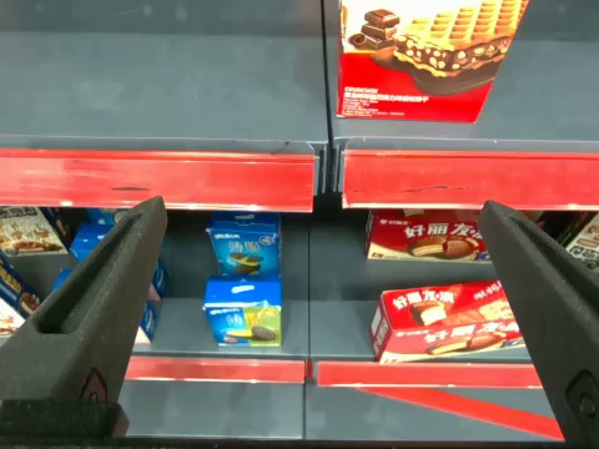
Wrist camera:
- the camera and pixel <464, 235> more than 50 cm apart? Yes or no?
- Yes.
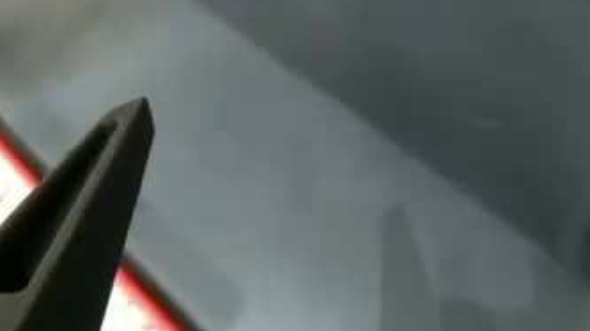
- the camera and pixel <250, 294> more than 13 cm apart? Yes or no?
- Yes.
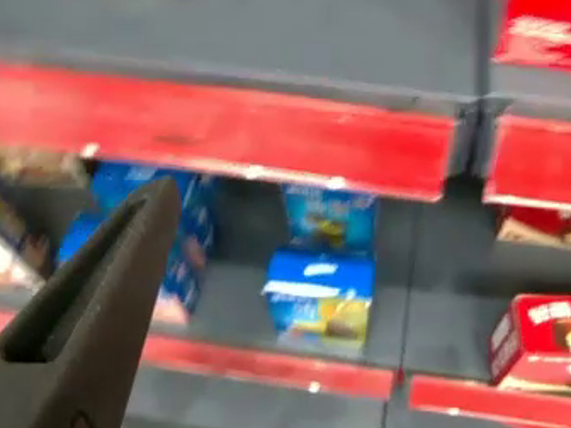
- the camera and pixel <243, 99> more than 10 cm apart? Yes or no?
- Yes.
